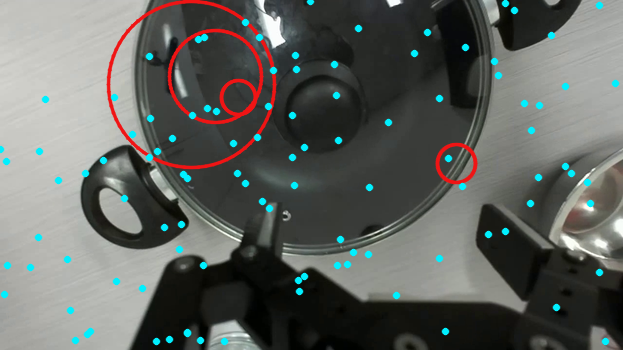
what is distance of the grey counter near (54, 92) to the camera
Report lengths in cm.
about 33.1 cm

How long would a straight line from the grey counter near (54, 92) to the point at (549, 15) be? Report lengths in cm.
about 40.5 cm

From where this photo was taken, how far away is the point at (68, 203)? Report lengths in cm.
about 37.1 cm

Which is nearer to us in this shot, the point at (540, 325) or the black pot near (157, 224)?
the point at (540, 325)

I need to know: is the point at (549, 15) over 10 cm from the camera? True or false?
true

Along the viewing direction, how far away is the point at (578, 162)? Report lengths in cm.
about 36.1 cm

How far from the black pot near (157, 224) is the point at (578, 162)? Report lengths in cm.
about 40.1 cm

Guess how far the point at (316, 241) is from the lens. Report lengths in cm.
about 29.9 cm

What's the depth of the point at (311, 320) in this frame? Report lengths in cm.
about 8.5 cm

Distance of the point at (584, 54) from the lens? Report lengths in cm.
about 34.6 cm

